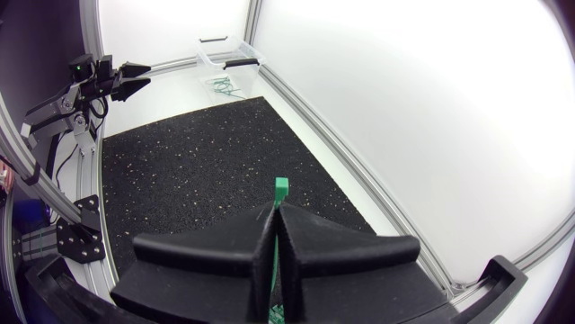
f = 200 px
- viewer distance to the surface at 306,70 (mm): 692
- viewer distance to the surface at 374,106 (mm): 515
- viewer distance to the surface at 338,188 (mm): 534
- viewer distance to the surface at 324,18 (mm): 536
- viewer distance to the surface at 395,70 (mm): 421
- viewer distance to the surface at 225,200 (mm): 446
